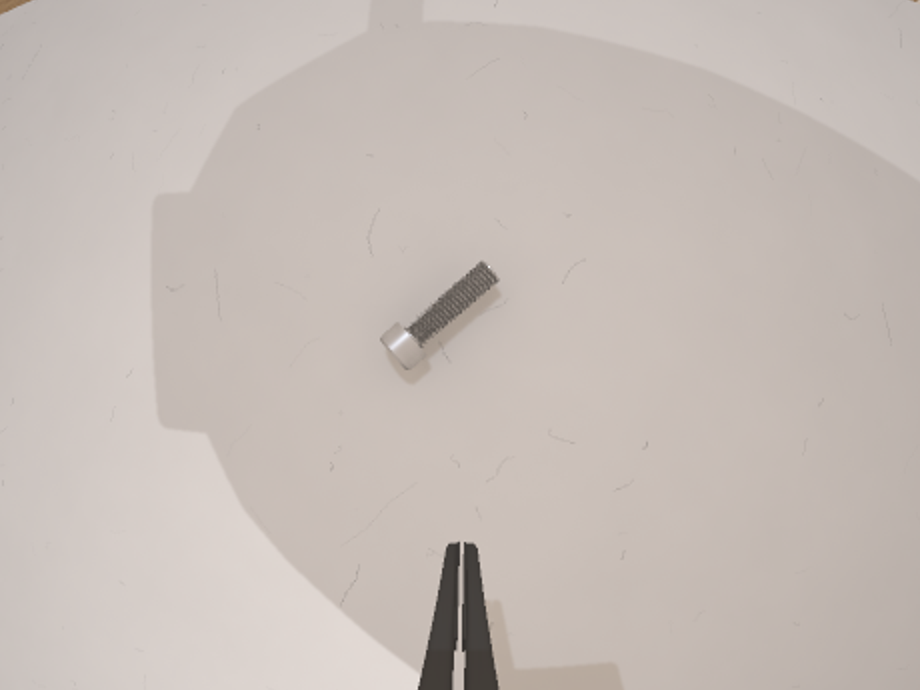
how far the bolt from gripper fingers
a. 10.9 cm b. 17.8 cm
a. 10.9 cm

Point (575, 331), relative to the gripper: left side or right side?
a. right b. left
a. right

Advance the TCP 30 cm along its approach direction: would it remain short of point (261, 221)?
a. Yes b. No
b. No

Operator question: how far should I jog the arm left/right and up/down to center on point (261, 221)?
a. 9.8 cm to the right / 4.8 cm down b. 9.8 cm to the left / 4.8 cm up c. 9.8 cm to the right / 4.8 cm up d. 9.8 cm to the left / 4.8 cm down
b. 9.8 cm to the left / 4.8 cm up

What is the remaining forward travel for the fingers to reach point (575, 331)?
a. 64.9 cm b. 11.5 cm c. 20.4 cm d. 36.4 cm
b. 11.5 cm

